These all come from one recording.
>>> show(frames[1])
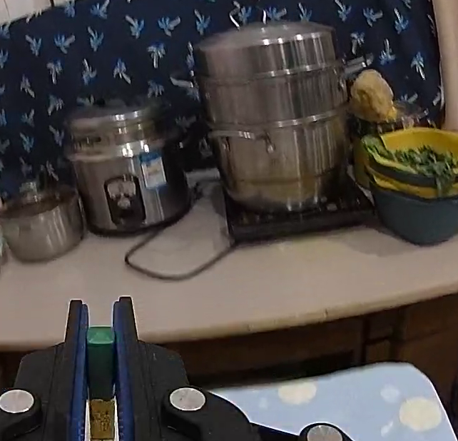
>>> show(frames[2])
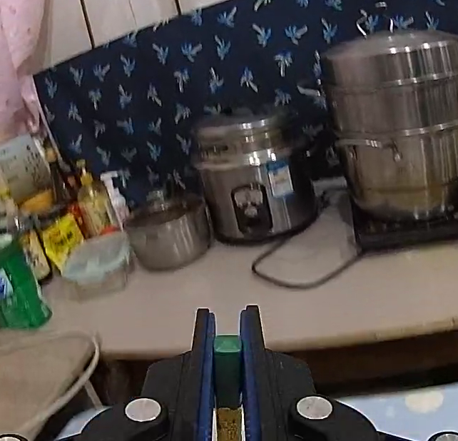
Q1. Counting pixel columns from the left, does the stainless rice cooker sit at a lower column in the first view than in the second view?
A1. yes

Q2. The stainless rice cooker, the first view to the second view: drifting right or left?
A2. right

